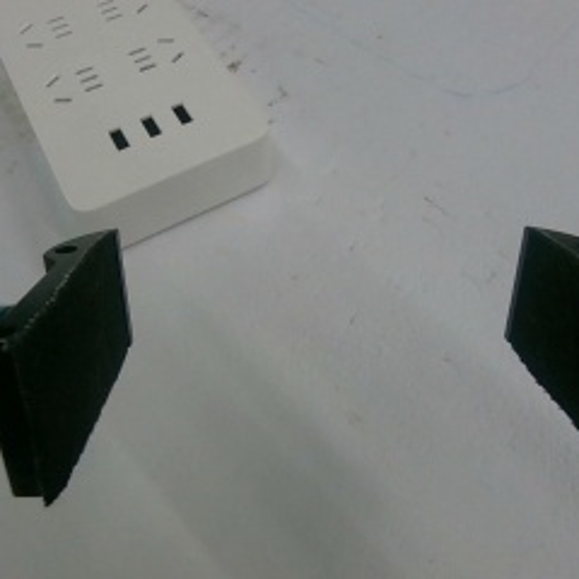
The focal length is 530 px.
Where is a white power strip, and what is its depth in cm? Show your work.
Location: (148, 119)
Opposite edges: (34, 131), (210, 52)
Size in pixels = √((210 - 34)² + (131 - 52)²) = 193 px
Real size ≈ 8.4 cm
Depth = focal length × real size / size in pixels = 530 × 8.4 / 193 = 23.1 cm
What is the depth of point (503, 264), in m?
0.215
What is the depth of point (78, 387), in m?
0.089
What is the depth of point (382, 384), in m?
0.191
